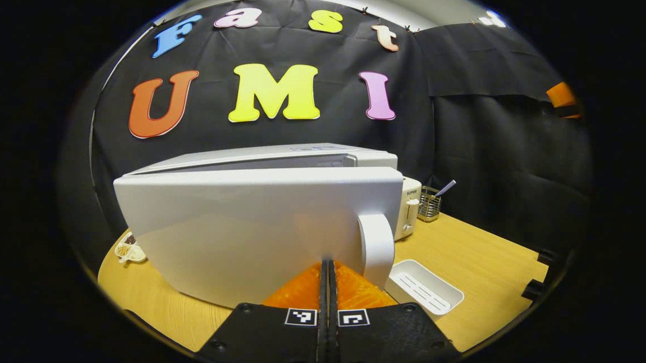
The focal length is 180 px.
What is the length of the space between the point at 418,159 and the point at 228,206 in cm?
95.6

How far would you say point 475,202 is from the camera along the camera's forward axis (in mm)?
753

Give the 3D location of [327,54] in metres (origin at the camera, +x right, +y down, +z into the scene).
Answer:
(0.009, -0.681, 0.646)

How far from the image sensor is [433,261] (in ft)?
1.026

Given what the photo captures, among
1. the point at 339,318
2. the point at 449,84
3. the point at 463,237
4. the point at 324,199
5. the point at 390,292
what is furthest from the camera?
the point at 449,84

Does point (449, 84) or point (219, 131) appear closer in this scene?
point (219, 131)

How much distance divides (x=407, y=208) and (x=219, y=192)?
37.7cm

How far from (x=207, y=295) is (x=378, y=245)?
20.9 cm

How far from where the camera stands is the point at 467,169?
2.431 feet

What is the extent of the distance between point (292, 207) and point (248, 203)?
0.033 m

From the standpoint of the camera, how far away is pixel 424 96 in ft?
2.633

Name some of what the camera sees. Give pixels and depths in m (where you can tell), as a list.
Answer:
- smooth white microwave door (245, 227): 0.127 m
- small divided dish (127, 252)

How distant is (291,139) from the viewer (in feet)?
2.166

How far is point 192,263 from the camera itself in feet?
0.415

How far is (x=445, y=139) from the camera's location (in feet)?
2.665

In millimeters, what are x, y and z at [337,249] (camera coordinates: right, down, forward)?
(11, 67, 143)

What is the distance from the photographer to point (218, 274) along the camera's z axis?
0.439 feet
